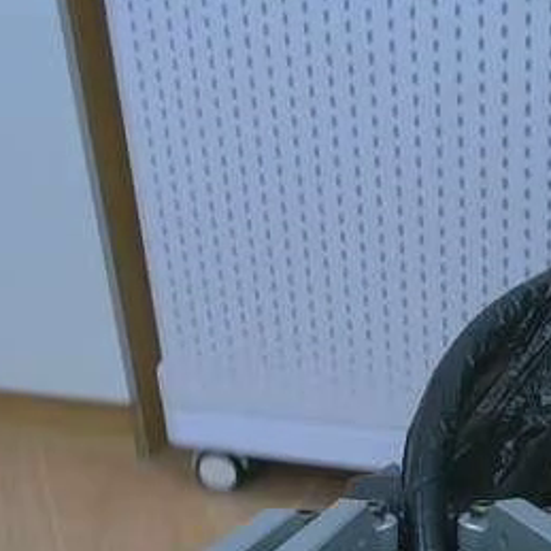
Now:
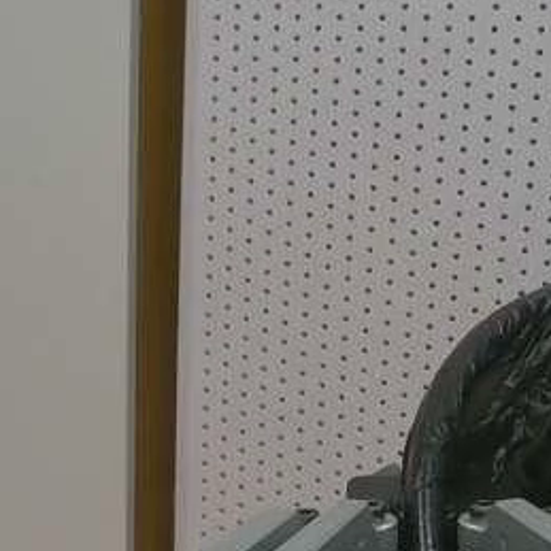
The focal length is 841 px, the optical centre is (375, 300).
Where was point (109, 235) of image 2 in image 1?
out of view
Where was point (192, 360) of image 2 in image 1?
[134, 98]
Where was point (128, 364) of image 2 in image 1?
[79, 113]
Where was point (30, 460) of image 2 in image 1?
[11, 220]
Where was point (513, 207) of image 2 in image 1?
out of view
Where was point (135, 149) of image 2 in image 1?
out of view
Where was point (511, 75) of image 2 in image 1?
out of view
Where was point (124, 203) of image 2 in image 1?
out of view
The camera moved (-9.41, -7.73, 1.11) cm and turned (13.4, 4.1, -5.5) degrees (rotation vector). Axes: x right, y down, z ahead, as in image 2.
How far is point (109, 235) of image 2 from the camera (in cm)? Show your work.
Match in image 1: out of view, so can't triangulate
Depth by eye ≈ 74.2 cm
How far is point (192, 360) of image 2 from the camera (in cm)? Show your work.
Match in image 1: (134, 98)
Lens distortion: small
Corrected for the turn = (134, 98) rotated by (-13.4, -4.1, 5.5) degrees = (87, 271)
Shift in x = 87 − 192 = -105 px
Pixels from centre = 87 − 375 = -288 px
Depth = (focal length × move right − pixels from centre × move ahead) ÷ shift = (841 × (-9.41) − (-288) × 1.11) ÷ (-105) = (-7913.81 − (-319.68)) ÷ (-105) = -7594.13 ÷ (-105) = 72.3 cm
